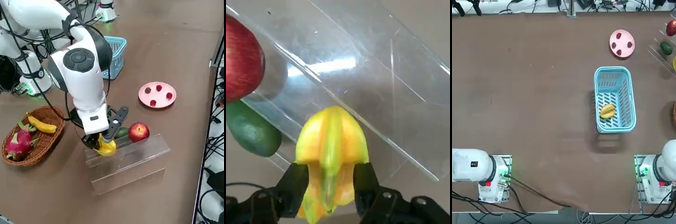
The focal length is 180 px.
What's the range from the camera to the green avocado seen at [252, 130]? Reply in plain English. The range from the camera to the green avocado seen at [252, 130] is 228 millimeters.
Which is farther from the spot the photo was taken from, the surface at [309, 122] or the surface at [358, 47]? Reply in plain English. Comparing the surface at [358, 47] and the surface at [309, 122], the more distant object is the surface at [358, 47].
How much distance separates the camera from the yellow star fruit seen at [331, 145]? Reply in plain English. The camera is separated from the yellow star fruit seen at [331, 145] by 148 millimeters.
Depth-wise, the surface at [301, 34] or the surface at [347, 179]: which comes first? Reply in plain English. Comparing the surface at [301, 34] with the surface at [347, 179], the nearer to the camera is the surface at [347, 179].
